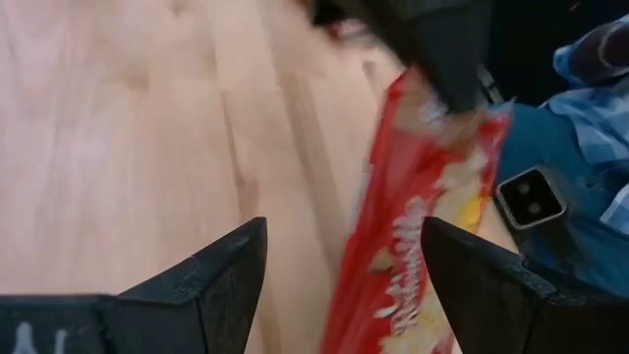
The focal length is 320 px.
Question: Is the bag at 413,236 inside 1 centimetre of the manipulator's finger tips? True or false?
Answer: False

